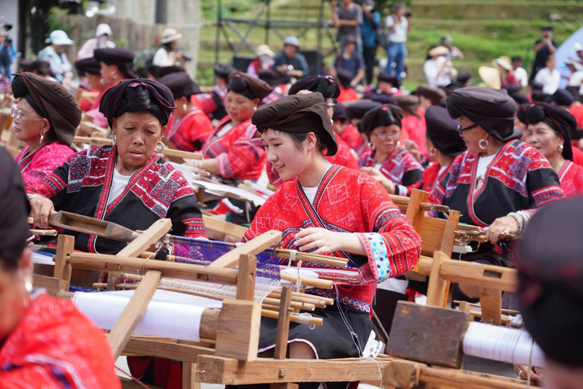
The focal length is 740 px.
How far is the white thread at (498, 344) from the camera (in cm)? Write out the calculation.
Edge pixels: (462, 341), (543, 354)
Actual span ≈ 20.7 cm
Span in pixels = √((543 - 462)² + (354 - 341)²) = 82 px
Distance from the camera = focal length × actual span / span in pixels = 740 × 20.7 / 82 = 186.8 cm
